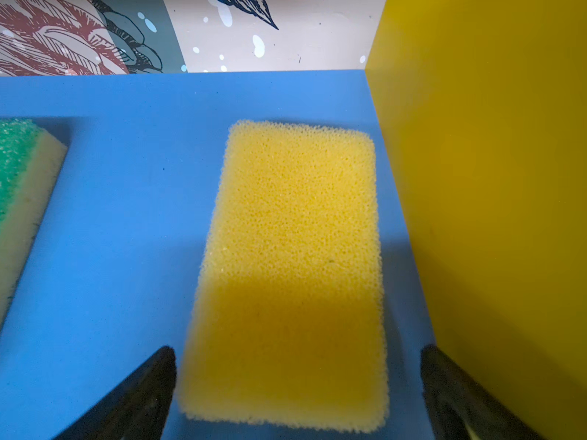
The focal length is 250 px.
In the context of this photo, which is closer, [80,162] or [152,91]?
[80,162]

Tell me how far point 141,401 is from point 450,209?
0.123 metres

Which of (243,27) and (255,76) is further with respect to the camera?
(243,27)

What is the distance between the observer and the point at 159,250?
12.2 centimetres

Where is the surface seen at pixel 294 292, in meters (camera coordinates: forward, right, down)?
(0.104, 0.000, 0.028)

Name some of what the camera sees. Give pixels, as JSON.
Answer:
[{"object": "yellow sponge", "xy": [291, 267]}]

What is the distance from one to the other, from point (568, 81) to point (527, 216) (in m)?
0.031

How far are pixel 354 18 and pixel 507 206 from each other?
0.372 metres

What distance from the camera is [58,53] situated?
35.2cm

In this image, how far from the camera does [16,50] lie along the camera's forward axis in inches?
13.65

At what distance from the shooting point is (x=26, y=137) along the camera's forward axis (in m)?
0.122

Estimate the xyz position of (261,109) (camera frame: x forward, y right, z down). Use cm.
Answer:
(15.6, -2.0, -6.6)

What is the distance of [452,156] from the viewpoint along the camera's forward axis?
9.4cm

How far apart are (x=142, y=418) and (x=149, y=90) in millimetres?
164

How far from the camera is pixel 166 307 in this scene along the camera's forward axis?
113 mm

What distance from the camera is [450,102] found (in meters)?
0.093

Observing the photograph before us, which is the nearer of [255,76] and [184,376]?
[184,376]

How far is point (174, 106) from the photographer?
0.155 meters
